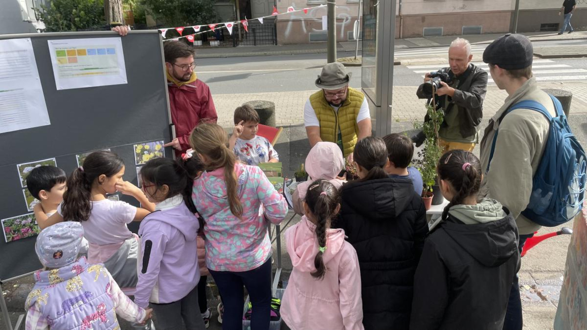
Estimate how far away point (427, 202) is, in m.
3.47
